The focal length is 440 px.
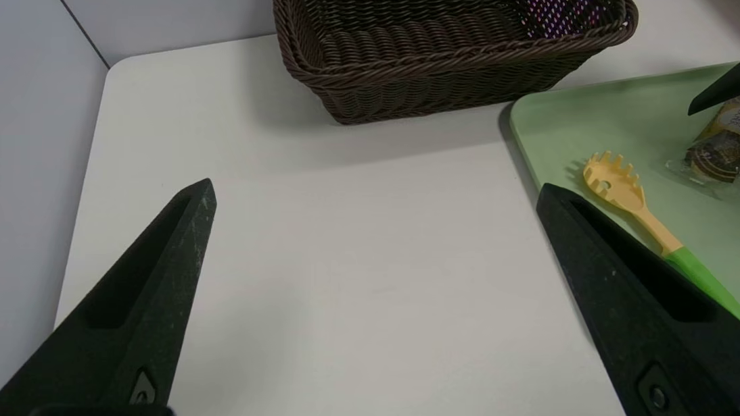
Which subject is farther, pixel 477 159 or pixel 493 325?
pixel 477 159

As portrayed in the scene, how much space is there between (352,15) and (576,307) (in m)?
0.378

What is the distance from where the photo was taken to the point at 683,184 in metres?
0.395

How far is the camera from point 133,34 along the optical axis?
0.488 metres

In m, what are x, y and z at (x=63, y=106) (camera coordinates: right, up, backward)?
(-0.309, 0.103, -0.419)

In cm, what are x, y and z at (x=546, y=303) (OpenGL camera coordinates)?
(13.7, -7.4, -34.6)

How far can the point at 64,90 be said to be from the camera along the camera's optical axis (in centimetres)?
42.6

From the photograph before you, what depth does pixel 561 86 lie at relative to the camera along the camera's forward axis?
0.464 meters

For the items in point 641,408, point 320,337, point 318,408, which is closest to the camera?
point 641,408

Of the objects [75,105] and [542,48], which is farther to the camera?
[75,105]

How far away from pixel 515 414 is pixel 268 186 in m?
0.277

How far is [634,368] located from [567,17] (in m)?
0.437

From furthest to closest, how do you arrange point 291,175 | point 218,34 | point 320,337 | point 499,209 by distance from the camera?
point 218,34, point 291,175, point 499,209, point 320,337

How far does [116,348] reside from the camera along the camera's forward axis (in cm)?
6.4

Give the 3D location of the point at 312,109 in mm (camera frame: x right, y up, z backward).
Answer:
(-61, 105, -459)

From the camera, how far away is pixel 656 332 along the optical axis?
79mm

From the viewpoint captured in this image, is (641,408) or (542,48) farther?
(542,48)

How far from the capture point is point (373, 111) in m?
0.422

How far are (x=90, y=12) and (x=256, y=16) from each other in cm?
17.9

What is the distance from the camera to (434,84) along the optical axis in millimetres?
392

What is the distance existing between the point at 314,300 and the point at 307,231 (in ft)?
0.210

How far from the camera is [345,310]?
13.71 inches

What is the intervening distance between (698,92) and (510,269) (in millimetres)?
283
